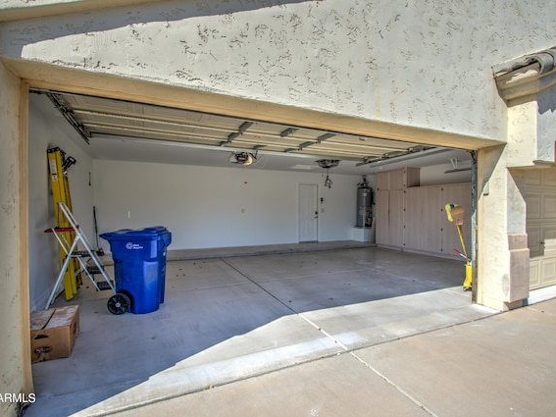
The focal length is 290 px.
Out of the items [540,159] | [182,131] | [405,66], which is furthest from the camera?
[182,131]

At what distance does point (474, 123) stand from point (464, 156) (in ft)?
13.2

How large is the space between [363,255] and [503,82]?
18.4 ft

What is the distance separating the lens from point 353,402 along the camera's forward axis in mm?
2070

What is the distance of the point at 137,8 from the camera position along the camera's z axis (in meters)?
1.98

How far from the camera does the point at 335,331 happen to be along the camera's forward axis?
3.25 meters

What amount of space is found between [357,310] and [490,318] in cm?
161

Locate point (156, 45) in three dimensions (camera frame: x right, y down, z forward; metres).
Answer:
(-0.83, -1.11, 2.00)

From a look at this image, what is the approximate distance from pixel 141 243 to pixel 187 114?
1.71 m

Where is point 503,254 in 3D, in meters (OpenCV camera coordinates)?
(2.92, 0.60, 3.79)

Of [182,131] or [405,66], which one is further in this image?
[182,131]

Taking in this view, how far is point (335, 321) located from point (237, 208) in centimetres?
636

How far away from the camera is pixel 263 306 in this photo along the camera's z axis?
4107 millimetres

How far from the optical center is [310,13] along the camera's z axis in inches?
98.4

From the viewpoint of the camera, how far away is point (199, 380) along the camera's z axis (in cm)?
233

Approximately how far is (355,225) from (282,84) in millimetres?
9472

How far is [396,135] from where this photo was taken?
132 inches

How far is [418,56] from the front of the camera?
122 inches

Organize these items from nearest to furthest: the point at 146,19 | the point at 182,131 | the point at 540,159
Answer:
the point at 146,19 → the point at 540,159 → the point at 182,131

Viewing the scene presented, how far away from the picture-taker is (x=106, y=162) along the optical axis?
789cm

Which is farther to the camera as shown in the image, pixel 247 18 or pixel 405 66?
pixel 405 66

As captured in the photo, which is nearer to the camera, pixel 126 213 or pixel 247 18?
pixel 247 18

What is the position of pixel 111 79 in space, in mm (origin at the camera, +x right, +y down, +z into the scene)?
(-1107, -853, 1956)
